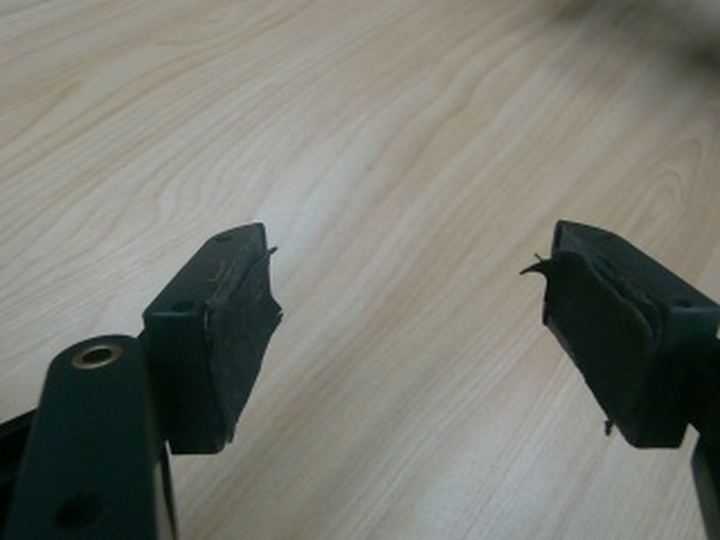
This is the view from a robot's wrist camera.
Could you estimate how far the spot at pixel (x=617, y=118) is from the camera?
A) 27.7 cm B) 42.0 cm

A

Looking at this photo, what's the depth of the spot at pixel (x=406, y=309)?
A) 19.9 cm B) 9.1 cm

A

Estimate, in the real 3D scene, the distance from the spot at pixel (x=577, y=205) to the spot at pixel (x=374, y=264).
A) 5.2 cm B) 11.2 cm

B

